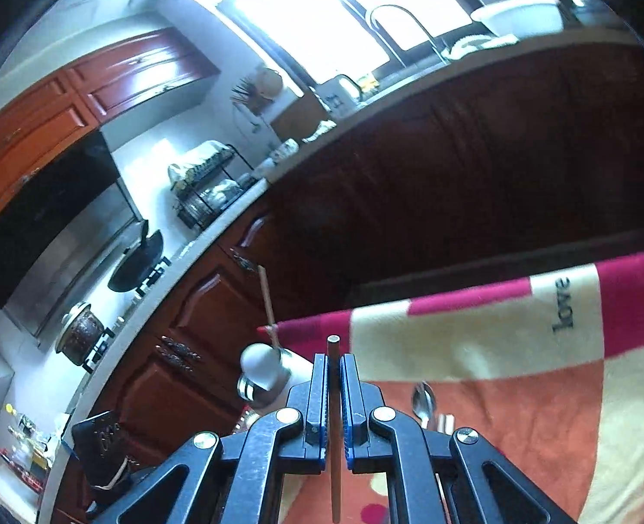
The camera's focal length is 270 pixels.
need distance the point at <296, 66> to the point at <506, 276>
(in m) 1.571 metres
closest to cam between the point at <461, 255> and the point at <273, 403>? the point at <273, 403>
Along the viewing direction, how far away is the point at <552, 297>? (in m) 0.197 metres
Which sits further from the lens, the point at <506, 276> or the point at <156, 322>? the point at <506, 276>
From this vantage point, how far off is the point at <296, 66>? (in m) 1.299 metres
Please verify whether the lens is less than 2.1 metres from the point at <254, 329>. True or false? true
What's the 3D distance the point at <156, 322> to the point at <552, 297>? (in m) 0.936 metres
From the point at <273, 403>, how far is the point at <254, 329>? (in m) 0.731 metres
